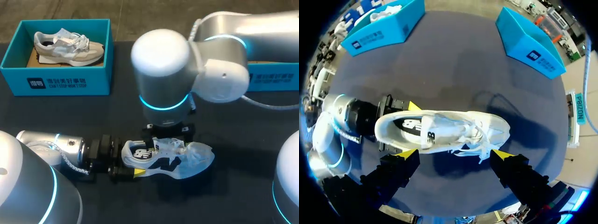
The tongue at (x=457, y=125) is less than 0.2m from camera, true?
Yes
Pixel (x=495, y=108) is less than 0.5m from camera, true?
Yes
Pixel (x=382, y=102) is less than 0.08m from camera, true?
No
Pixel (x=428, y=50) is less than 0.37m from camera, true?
Yes
